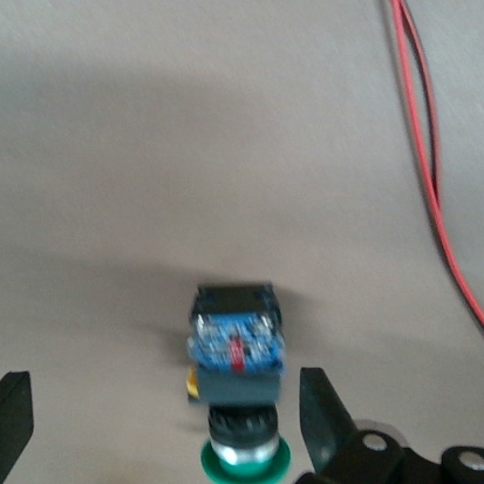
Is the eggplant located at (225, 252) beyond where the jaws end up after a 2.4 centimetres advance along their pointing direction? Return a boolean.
not in frame
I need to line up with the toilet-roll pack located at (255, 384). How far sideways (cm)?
not found
